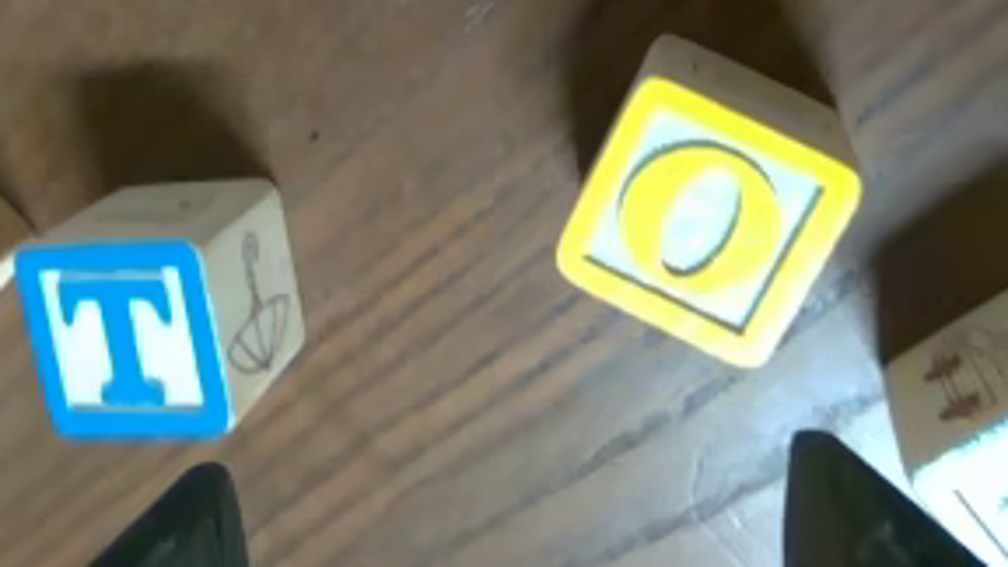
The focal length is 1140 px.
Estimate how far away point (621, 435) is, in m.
0.184
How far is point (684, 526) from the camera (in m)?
0.186
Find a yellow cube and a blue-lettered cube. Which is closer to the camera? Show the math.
Yellow cube: at (715, 208), depth ~ 14.0 cm
Blue-lettered cube: at (155, 281), depth ~ 16.1 cm
Depths: 14.0 < 16.1
Closer: yellow cube
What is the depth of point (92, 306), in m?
0.164
